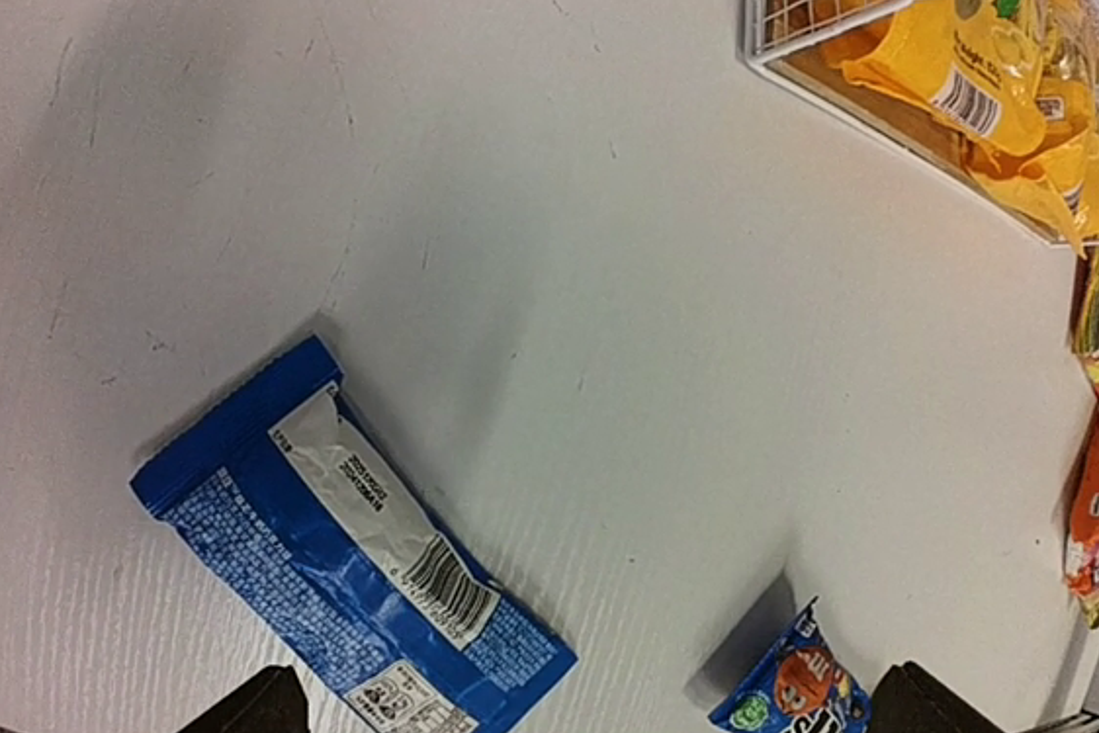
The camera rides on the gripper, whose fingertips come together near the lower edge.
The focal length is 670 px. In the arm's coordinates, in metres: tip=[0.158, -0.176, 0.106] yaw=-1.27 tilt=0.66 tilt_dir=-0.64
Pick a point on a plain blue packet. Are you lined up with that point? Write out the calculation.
Plain blue packet: at (347, 560)
Where the gripper would land if lowered vertically: (409, 547)
Offset right in the image ≈ -0.017 m
Offset up in the image ≈ -0.002 m
Image right, in the arm's axes = (cos(yaw), sin(yaw)) = (cos(-1.27), sin(-1.27)) = (0.296, -0.955)
Image up, in the arm's axes = (-sin(yaw), cos(yaw)) = (0.955, 0.296)
Move = offset right × image right + offset up × image up = -0.017 × (0.296, -0.955) + (-0.002) × (0.955, 0.296) = (-0.007, 0.016) m
New position = tip + move = (0.158, -0.176) + (-0.007, 0.016) = (0.151, -0.160) m
Length of the move = √((-0.007)² + 0.016²) = 0.017 m
Lined up (within 0.02 m)? 0.017 < 0.02, so yes
